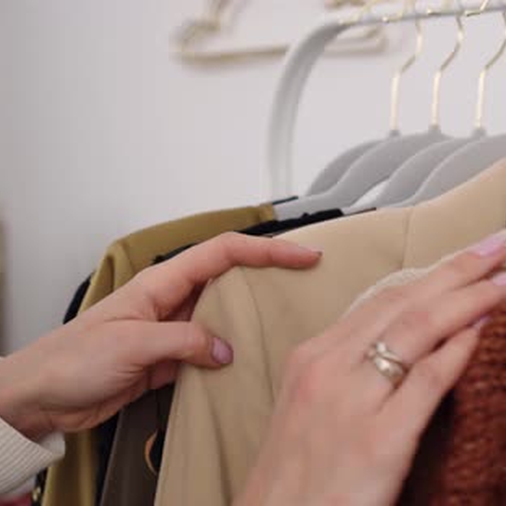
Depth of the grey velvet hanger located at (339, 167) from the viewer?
Roughly 105.0 cm.
